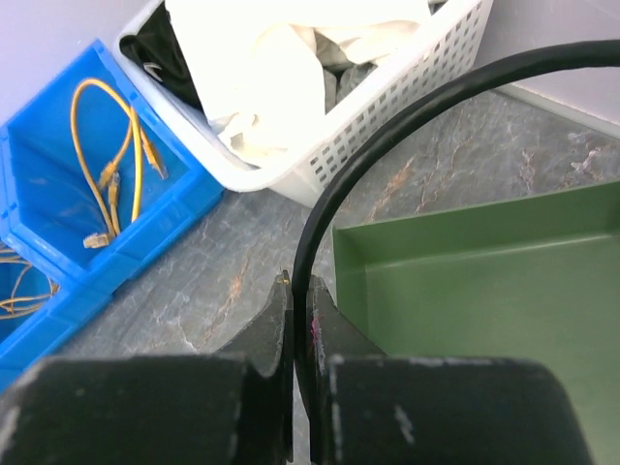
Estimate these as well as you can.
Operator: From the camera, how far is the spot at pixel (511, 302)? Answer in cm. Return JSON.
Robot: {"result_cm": 23.2}
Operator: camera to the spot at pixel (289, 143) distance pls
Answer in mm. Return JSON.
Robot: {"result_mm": 290}
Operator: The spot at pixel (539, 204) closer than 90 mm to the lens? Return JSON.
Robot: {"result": false}
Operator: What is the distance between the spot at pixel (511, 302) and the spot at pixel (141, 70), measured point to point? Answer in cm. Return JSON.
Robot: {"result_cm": 37.2}
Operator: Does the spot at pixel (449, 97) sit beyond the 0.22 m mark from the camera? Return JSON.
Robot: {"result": false}
